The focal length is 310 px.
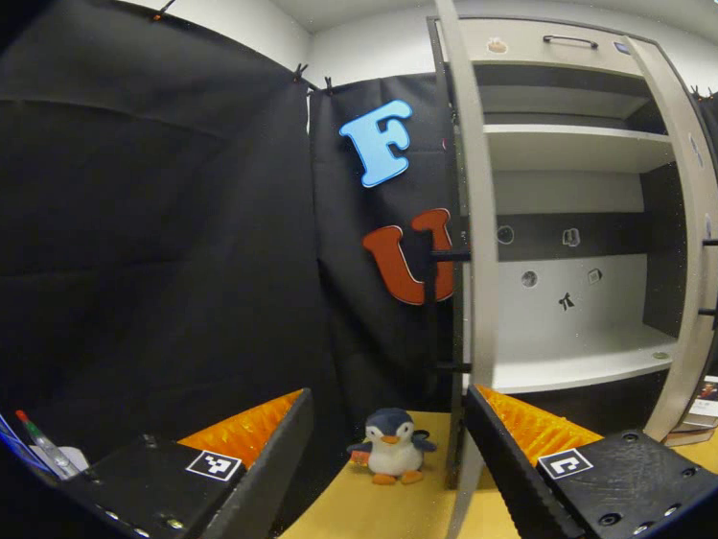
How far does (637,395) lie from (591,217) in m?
0.540

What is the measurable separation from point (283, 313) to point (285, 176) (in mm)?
487

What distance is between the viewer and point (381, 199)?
103.6cm

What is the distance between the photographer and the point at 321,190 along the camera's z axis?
106.5 cm

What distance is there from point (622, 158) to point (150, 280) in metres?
1.064

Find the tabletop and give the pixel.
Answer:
(391, 531)

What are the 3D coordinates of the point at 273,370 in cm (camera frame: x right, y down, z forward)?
(-26.7, 34.9, 88.1)

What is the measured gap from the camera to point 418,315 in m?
1.047

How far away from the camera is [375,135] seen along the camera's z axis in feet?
3.324

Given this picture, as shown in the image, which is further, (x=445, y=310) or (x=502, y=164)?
(x=445, y=310)

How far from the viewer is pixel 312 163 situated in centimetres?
105.9

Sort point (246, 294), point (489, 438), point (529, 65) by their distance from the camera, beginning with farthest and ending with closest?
point (246, 294), point (529, 65), point (489, 438)

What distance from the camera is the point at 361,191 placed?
105.4 centimetres

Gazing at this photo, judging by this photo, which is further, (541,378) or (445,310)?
(445,310)

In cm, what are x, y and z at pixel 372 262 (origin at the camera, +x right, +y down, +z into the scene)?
(4.6, -2.8, 108.1)

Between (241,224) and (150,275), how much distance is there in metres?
0.308

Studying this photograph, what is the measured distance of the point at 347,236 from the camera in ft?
3.515

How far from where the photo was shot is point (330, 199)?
1063 mm

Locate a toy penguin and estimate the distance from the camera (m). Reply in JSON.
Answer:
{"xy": [391, 444], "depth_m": 0.586}
